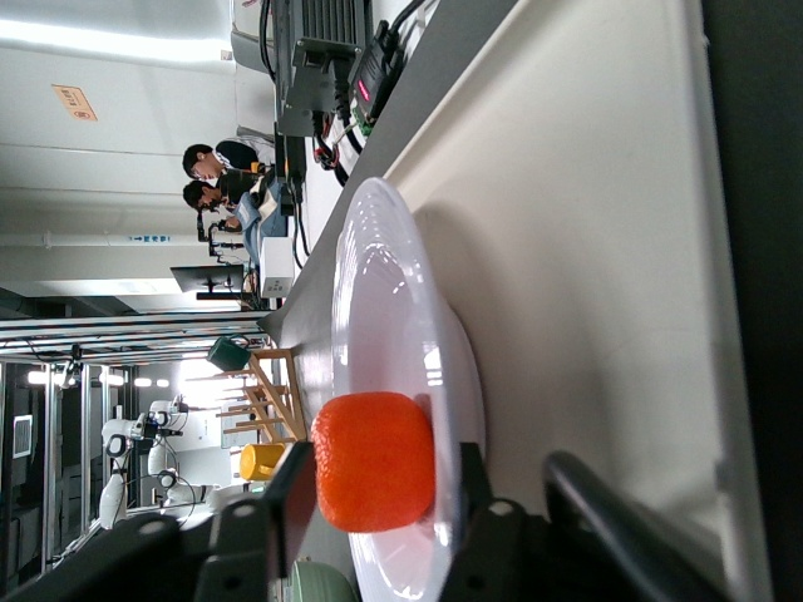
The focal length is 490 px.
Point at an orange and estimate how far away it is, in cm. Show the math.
Position in the image: (372, 438)
Edge pixels: (367, 393), (381, 529)
Size in the image = √((381 - 367)² + (529 - 393)²) = 137 px
True size ≈ 6.3 cm
Depth = focal length · true size / size in the image = 490 · 6.3 / 137 = 22.5 cm
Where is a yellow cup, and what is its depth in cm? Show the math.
Position in the image: (260, 457)
Edge pixels: (262, 444), (262, 479)
Size in the image = 479 - 444 = 35 px
True size ≈ 6.3 cm
Depth = focal length · true size / size in the image = 490 · 6.3 / 35 = 88.2 cm
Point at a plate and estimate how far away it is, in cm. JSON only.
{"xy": [399, 341], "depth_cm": 28.3}
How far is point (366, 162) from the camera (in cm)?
38.8
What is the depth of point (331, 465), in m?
0.219
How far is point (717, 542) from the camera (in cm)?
9.8
